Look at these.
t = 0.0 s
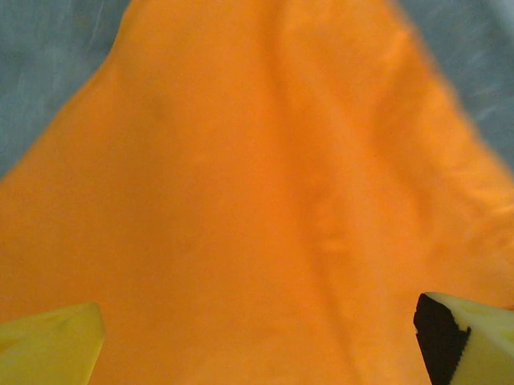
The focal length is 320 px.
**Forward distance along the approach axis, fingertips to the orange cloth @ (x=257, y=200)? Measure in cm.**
about 9.6 centimeters

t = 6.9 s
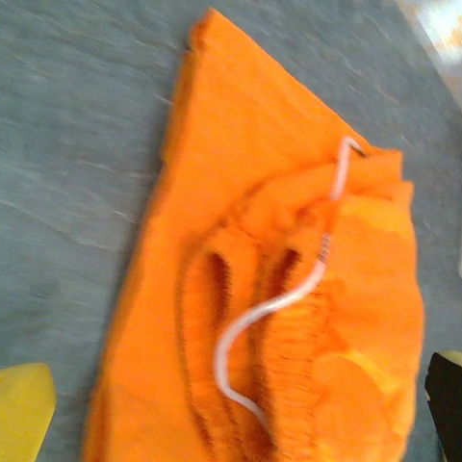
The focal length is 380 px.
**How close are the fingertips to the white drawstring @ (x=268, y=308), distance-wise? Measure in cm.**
about 12.2 centimeters

